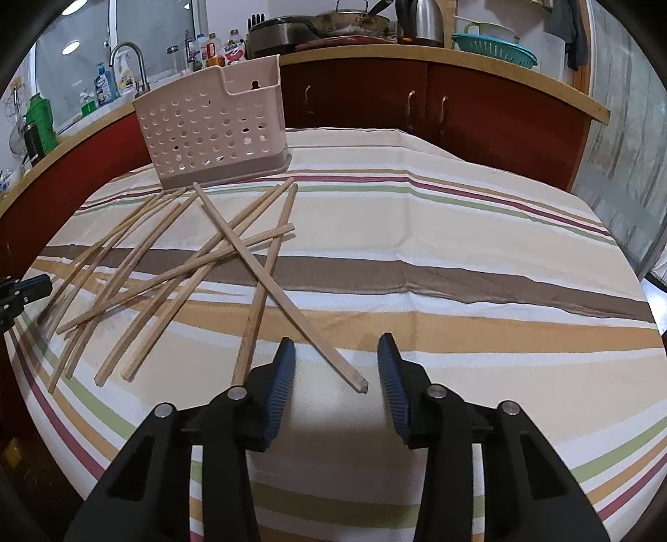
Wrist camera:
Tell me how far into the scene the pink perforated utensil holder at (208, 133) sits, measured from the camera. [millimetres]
About 228 mm
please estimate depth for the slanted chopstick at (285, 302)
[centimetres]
About 14.6 cm
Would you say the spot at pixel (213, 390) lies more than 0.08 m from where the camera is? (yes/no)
Yes
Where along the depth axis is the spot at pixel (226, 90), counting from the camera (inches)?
About 7.6 in
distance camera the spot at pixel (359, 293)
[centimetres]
About 15.2 cm
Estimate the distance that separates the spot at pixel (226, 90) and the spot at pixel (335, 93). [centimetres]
About 53.9 cm
